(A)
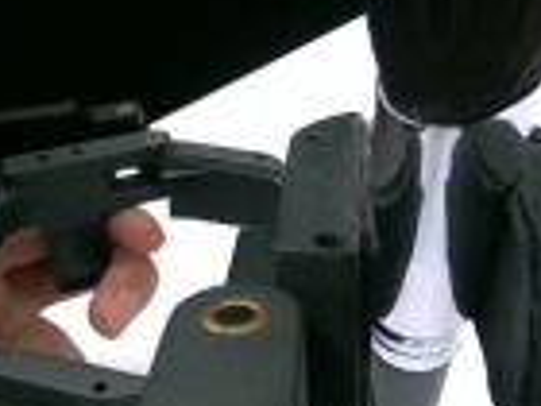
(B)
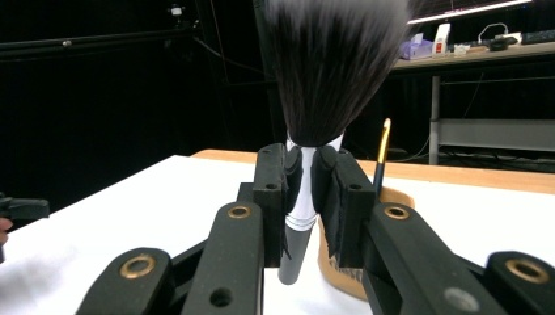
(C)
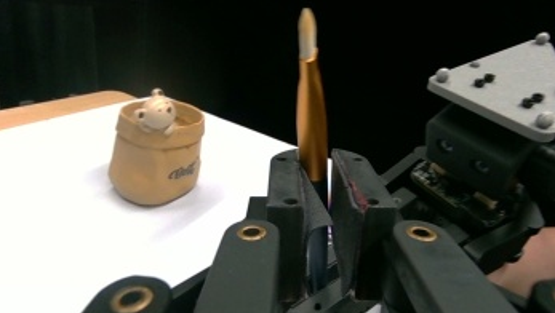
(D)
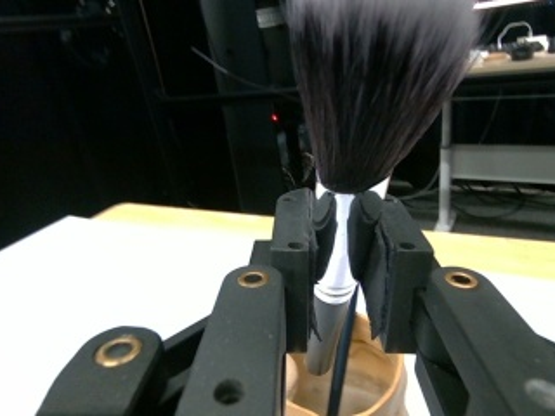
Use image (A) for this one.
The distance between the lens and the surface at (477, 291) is 9.5 centimetres.
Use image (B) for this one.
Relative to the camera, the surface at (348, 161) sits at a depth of 9.3 centimetres.
